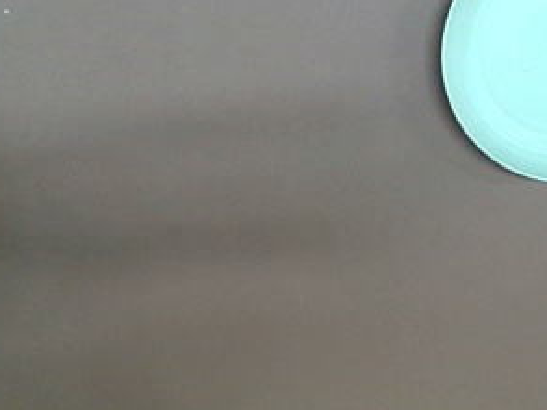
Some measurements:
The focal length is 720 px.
### What distance is the spot at pixel x=203, y=288 from the camera at? Roughly is fine.
70 centimetres

### Camera-to-spot at pixel x=93, y=117 range? Roughly is fine.
67 centimetres

### distance camera the spot at pixel x=15, y=390
Roughly is fine.
77 centimetres

### Estimate how far from the lens the spot at pixel x=429, y=19 is. Roughly is fine.
60 centimetres

